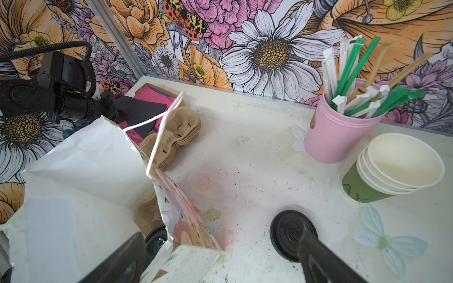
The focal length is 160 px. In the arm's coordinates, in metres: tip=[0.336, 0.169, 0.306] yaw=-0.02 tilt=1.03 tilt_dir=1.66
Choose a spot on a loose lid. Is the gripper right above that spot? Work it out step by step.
Loose lid: pixel (286, 235)
Where the gripper would land: (246, 250)
Error right in the picture ~ 0.084 m
Error up in the picture ~ 0.023 m
Picture right, in the arm's axes = (cos(yaw), sin(yaw)) = (cos(-0.02), sin(-0.02)) = (1.000, -0.020)
Picture up, in the arm's axes = (-sin(yaw), cos(yaw)) = (0.020, 1.000)
Move = error right * picture right + error up * picture up = 0.084 * (1.000, -0.020) + 0.023 * (0.020, 1.000) = (0.084, 0.021) m
Target = tip + move = (0.336, 0.169) + (0.084, 0.021) = (0.420, 0.190) m
Length of the move = sqrt(0.084**2 + 0.021**2) = 0.087 m
Lined up (within 0.02 m)? 0.087 >= 0.02, so no
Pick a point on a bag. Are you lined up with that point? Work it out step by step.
Bag: pixel (73, 157)
Where the gripper would land: (246, 250)
Error right in the picture ~ -0.226 m
Error up in the picture ~ 0.108 m
Picture right, in the arm's axes = (cos(yaw), sin(yaw)) = (cos(-0.02), sin(-0.02)) = (1.000, -0.020)
Picture up, in the arm's axes = (-sin(yaw), cos(yaw)) = (0.020, 1.000)
Move = error right * picture right + error up * picture up = -0.226 * (1.000, -0.020) + 0.108 * (0.020, 1.000) = (-0.224, 0.113) m
Target = tip + move = (0.336, 0.169) + (-0.224, 0.113) = (0.112, 0.282) m
Length of the move = sqrt((-0.224)**2 + 0.113**2) = 0.251 m
Lined up (within 0.02 m)? 0.251 >= 0.02, so no
